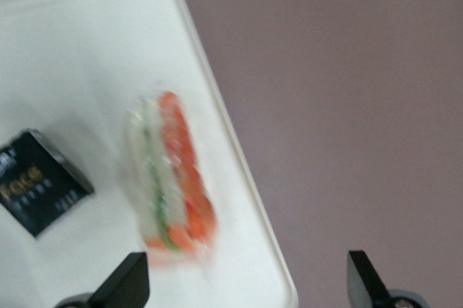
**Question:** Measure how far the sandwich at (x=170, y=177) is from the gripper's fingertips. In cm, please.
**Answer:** Estimated at 15.4cm.

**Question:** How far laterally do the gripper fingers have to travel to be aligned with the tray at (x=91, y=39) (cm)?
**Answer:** That's 15.5cm left.

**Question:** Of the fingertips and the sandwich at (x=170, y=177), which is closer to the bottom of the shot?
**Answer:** The fingertips are nearer the bottom of the shot than the sandwich at (x=170, y=177).

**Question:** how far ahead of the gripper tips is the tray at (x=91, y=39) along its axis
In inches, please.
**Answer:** Looks like 6.6in.

